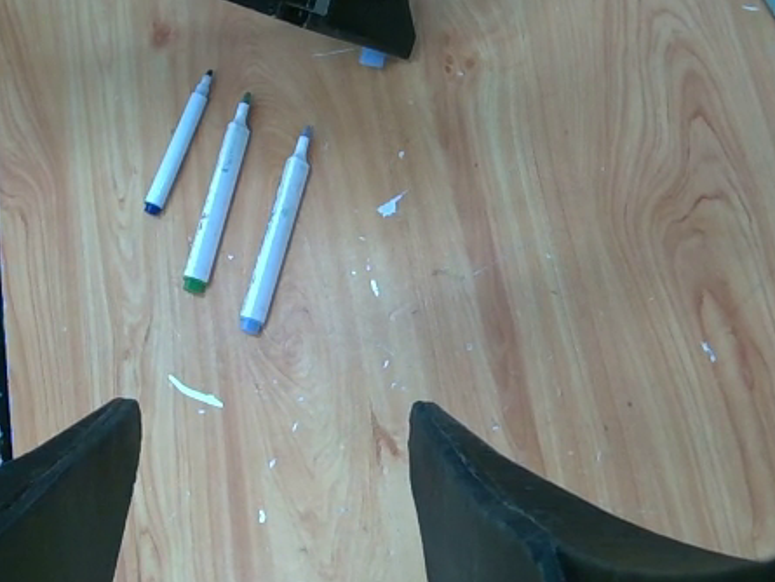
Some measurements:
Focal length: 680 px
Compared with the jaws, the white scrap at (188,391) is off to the left.
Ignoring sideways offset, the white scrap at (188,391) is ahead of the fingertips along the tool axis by 12.3 cm.
